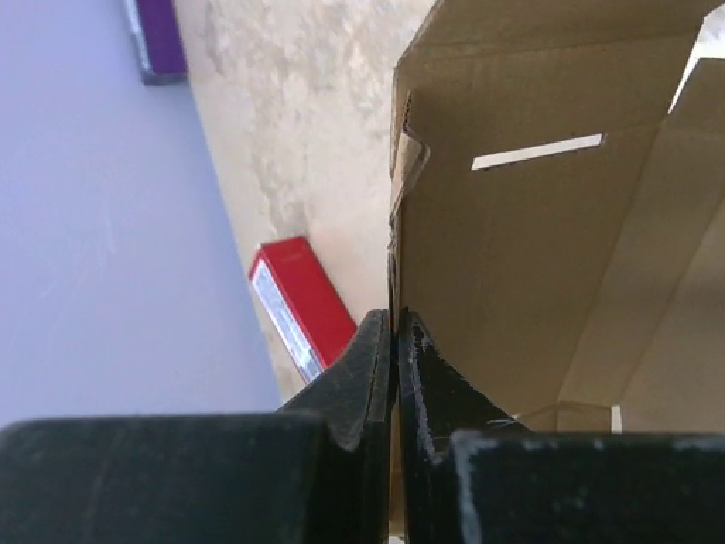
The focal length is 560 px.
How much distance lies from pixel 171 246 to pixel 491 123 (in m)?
0.568

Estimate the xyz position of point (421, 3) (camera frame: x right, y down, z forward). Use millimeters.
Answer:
(33, -150, 304)

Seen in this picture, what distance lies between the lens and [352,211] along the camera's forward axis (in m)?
0.414

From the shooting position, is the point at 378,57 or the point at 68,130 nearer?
the point at 378,57

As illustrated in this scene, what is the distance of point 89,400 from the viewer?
580 mm

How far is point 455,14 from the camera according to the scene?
96 mm

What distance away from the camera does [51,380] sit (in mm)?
566

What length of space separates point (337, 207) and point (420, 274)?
297 mm

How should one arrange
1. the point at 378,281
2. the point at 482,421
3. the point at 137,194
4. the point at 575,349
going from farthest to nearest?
the point at 137,194 → the point at 378,281 → the point at 575,349 → the point at 482,421

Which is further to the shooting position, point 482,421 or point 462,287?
point 462,287

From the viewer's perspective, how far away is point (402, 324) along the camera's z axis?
13.2cm

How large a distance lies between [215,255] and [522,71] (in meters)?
0.580

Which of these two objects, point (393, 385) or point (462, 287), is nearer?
point (393, 385)

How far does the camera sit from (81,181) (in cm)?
60.2

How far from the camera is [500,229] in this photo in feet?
0.482

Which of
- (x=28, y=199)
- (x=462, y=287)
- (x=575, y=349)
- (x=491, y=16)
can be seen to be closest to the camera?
(x=491, y=16)

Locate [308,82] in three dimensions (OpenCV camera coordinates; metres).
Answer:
(-0.040, -0.144, 0.422)

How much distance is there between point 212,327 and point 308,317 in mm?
243

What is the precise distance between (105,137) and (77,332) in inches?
8.31

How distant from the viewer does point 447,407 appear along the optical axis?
3.27 inches

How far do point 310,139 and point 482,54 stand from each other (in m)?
0.345

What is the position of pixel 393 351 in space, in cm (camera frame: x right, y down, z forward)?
(0.7, 1.6, 11.5)

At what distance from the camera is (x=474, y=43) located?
0.105 metres
